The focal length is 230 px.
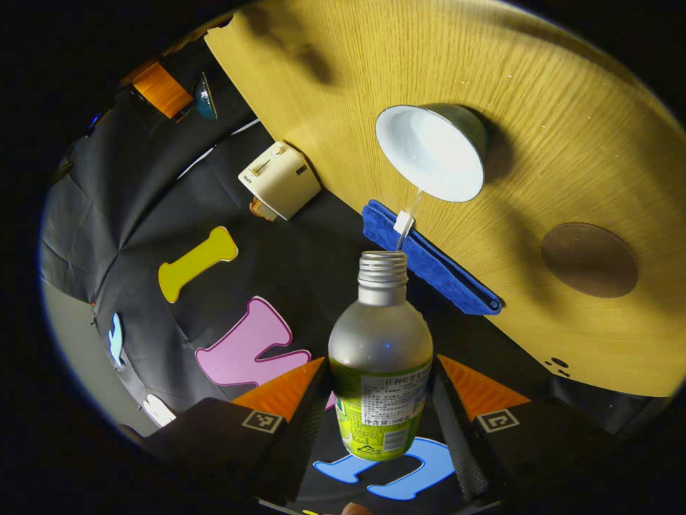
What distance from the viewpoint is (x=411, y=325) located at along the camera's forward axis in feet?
0.338

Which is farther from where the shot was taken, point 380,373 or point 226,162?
point 226,162

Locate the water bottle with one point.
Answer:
(381, 372)

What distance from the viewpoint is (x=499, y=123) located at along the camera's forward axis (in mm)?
114

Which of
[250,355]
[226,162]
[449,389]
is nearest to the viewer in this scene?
[449,389]

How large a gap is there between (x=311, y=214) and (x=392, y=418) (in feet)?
1.986

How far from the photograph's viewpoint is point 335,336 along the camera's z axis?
0.370 ft

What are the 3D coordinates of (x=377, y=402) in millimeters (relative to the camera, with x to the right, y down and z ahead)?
(14, 83, 94)

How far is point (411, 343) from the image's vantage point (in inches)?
3.82

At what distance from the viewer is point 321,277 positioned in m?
0.572

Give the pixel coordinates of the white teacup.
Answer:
(433, 153)

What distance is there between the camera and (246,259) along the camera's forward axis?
1.995ft

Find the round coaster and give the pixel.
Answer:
(589, 259)

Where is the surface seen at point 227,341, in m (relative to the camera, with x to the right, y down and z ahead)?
(-0.320, 0.248, 0.523)

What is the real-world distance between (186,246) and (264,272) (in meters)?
0.354

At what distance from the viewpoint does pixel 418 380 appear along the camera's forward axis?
9.6cm

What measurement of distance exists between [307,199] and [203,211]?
406mm

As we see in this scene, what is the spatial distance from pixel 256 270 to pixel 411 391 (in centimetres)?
57.8

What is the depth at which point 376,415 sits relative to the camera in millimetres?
94

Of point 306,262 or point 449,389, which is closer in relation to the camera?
point 449,389
